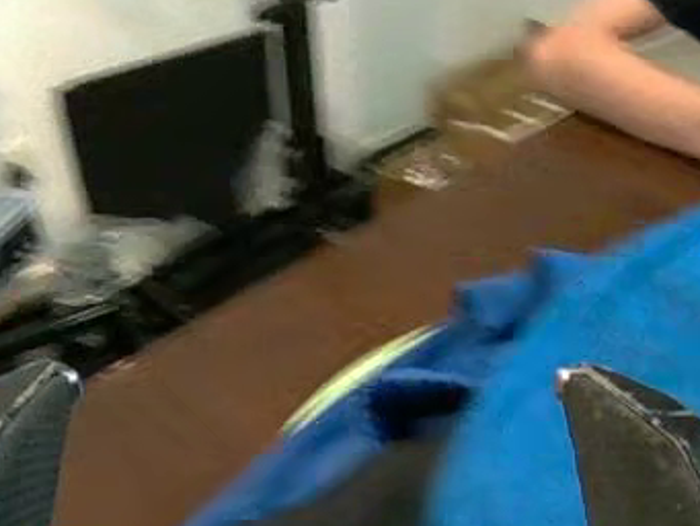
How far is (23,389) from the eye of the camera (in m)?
0.092

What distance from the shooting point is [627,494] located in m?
0.098

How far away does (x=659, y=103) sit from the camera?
27.25 inches

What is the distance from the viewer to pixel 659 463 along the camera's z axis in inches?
3.51

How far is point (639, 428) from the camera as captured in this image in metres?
0.095

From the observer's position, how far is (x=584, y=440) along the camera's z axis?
0.368 feet
